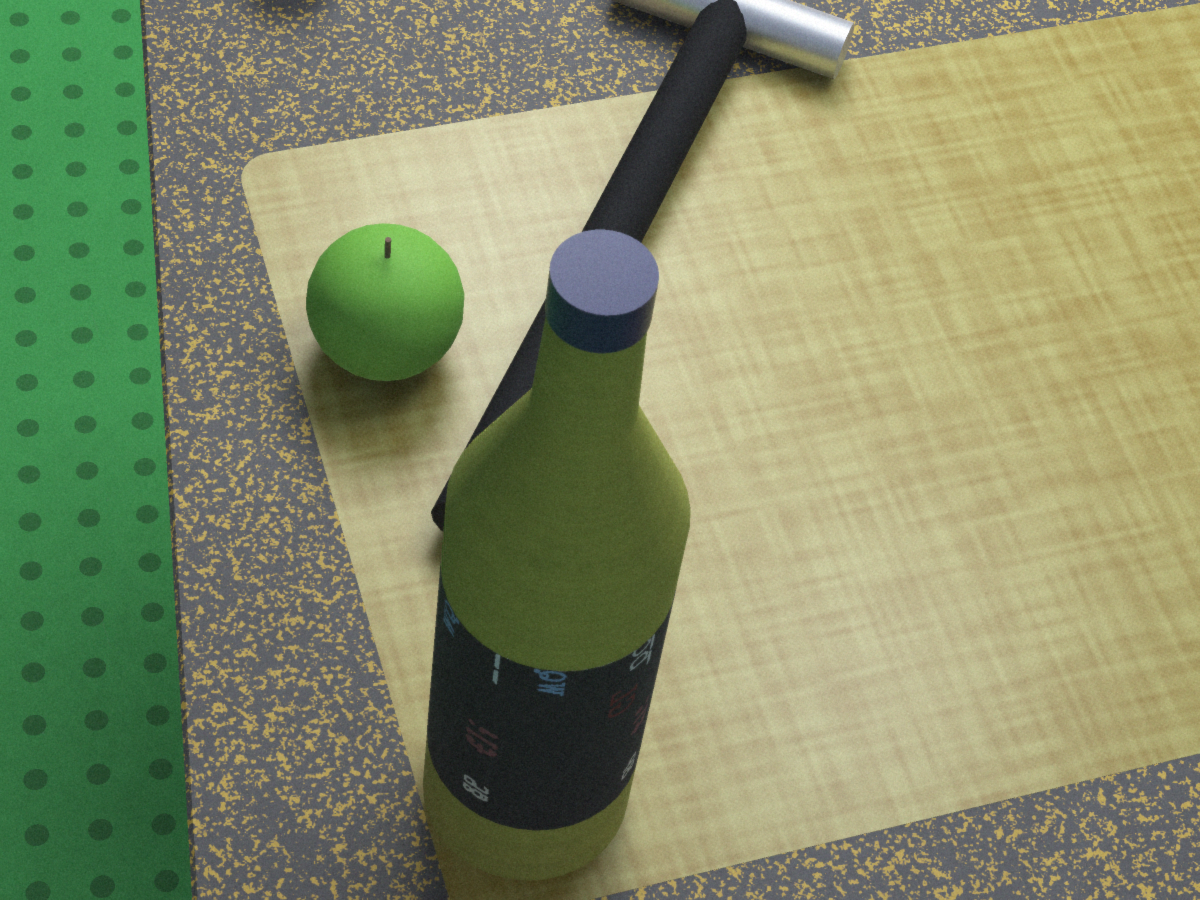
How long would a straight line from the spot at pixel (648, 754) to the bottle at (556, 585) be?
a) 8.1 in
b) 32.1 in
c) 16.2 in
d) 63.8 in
a) 8.1 in
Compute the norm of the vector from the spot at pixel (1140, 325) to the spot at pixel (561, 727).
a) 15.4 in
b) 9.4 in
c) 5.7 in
a) 15.4 in
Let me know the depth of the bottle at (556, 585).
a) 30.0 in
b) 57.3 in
a) 30.0 in
